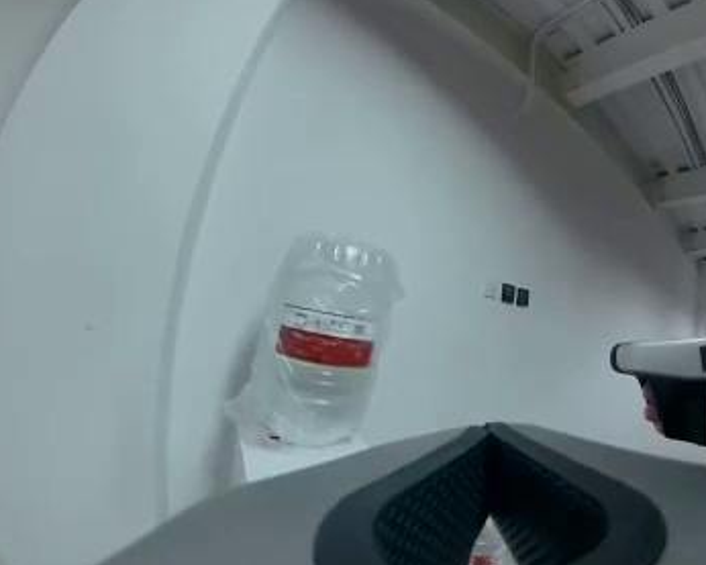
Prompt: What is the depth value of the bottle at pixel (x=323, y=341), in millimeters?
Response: approx. 600 millimeters

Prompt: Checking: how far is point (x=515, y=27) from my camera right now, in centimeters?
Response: approx. 135.6 centimeters

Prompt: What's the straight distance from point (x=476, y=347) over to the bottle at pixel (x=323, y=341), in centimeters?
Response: approx. 93.3 centimeters

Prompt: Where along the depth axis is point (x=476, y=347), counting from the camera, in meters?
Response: approx. 1.285 meters

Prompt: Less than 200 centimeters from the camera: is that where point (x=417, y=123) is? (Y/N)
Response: Y

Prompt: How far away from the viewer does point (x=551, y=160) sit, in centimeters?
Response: approx. 154.8 centimeters

